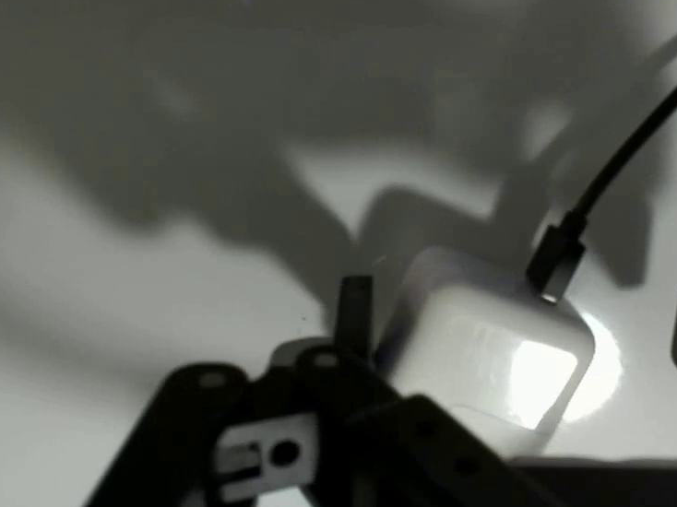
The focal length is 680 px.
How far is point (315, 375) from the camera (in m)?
0.115
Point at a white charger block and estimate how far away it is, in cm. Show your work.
Pixel: (484, 348)
Opposite edges: (398, 294), (569, 399)
Apparent size = √((569 - 398)² + (399 - 294)²) = 201 px
Physical size ≈ 4.7 cm
Depth = focal length · physical size / apparent size = 680 · 4.7 / 201 = 15.9 cm
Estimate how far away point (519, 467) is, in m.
0.094
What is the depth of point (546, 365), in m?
0.152
